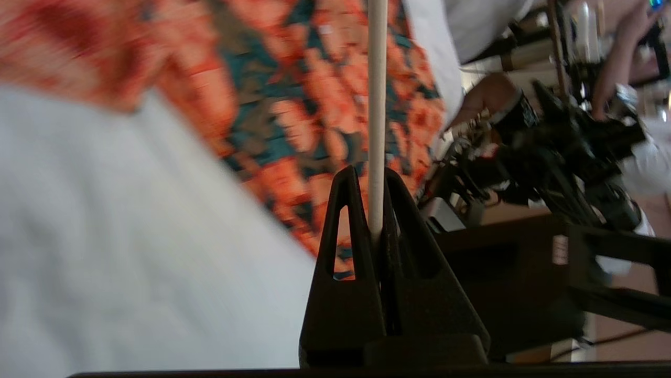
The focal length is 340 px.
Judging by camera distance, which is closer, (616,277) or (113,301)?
(113,301)

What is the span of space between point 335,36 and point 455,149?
1.293 feet

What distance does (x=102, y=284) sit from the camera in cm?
23.8

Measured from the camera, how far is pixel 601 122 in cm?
55.7

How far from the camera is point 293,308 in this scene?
14.66 inches

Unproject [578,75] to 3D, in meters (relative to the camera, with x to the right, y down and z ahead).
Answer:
(0.846, -0.409, 1.160)

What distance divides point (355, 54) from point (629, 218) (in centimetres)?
55.8

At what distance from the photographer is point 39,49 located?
0.716 ft

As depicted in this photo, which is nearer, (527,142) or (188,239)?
(188,239)

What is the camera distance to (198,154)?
0.306 meters

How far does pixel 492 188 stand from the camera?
28.11 inches

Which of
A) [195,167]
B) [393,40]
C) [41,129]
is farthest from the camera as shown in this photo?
[393,40]

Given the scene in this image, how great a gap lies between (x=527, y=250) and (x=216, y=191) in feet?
1.171

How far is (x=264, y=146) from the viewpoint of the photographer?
0.356 meters

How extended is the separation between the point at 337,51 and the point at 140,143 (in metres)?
0.292

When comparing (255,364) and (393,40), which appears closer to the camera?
(255,364)

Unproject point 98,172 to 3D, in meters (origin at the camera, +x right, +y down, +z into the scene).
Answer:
(-0.169, -0.015, 0.243)

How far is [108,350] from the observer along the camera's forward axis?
0.236 meters

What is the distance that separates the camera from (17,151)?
0.691 feet

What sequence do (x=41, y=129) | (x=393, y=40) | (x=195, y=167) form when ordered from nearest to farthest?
(x=41, y=129)
(x=195, y=167)
(x=393, y=40)

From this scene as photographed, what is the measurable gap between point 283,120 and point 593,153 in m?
0.536

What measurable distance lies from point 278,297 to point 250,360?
6.4 centimetres

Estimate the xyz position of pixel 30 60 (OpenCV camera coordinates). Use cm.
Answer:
(-19.4, -8.5, 21.6)
